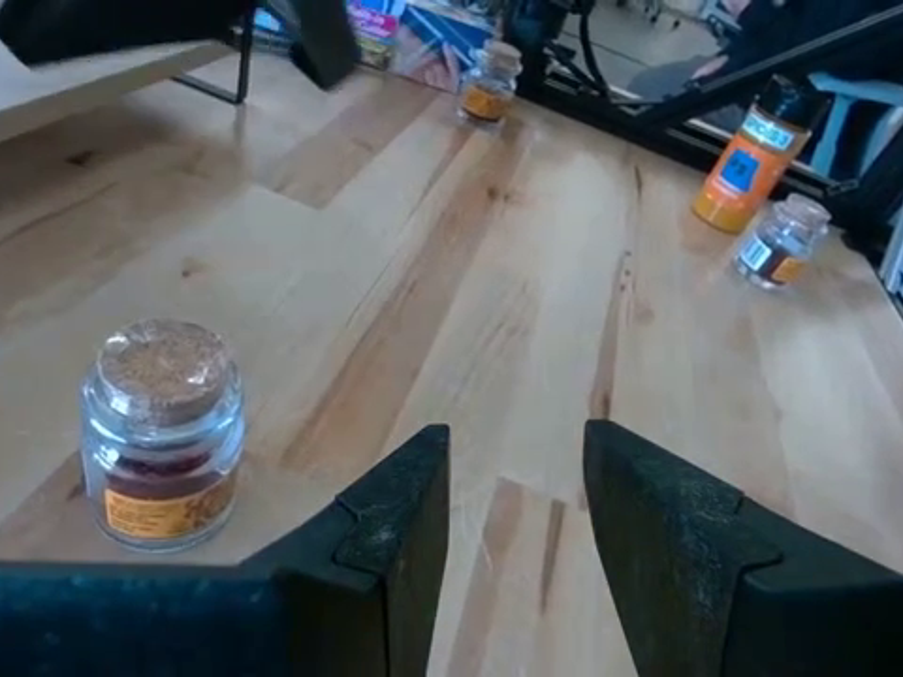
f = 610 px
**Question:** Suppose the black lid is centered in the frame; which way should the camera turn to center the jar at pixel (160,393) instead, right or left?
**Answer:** left

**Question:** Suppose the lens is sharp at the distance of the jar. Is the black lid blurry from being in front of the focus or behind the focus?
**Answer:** behind the focus

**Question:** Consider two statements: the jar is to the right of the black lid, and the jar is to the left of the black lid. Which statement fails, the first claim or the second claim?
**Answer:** the first claim

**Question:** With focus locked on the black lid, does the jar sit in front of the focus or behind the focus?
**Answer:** in front of the focus

